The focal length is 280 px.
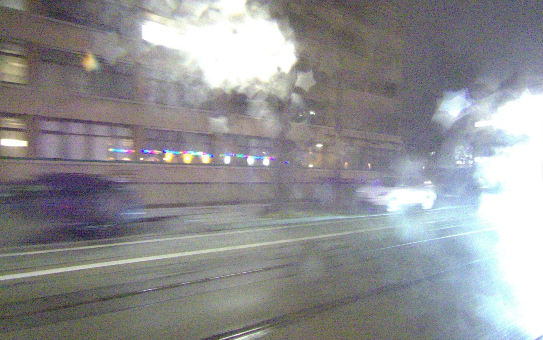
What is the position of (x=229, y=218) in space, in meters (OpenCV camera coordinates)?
(-1.43, 1.46, 9.04)

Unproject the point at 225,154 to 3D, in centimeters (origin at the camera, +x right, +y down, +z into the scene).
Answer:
(-410, -143, 2362)

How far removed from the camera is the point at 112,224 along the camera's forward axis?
274 inches

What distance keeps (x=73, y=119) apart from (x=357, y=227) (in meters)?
18.8

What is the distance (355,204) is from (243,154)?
13.1 meters

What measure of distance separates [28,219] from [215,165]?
652 inches

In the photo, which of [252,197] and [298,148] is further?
[298,148]

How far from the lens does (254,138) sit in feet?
82.1

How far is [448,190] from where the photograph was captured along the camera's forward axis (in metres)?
16.3

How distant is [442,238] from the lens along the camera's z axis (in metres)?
6.87

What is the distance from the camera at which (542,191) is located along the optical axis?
69.8ft

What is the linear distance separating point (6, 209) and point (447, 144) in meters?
48.6

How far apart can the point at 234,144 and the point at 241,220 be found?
614 inches

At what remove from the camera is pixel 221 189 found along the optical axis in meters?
13.4

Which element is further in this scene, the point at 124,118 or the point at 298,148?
the point at 298,148

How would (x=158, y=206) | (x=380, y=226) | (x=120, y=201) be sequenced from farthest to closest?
(x=158, y=206), (x=380, y=226), (x=120, y=201)

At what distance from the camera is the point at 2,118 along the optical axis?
16.7 meters

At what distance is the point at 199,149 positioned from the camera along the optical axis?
73.6ft

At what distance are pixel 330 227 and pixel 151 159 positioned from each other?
16343 mm

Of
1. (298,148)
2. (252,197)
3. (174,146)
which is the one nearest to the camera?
(252,197)

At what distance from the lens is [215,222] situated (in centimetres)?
845

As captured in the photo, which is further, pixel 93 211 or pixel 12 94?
pixel 12 94

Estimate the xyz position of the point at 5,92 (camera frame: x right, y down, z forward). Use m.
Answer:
(-15.49, -4.42, 16.11)
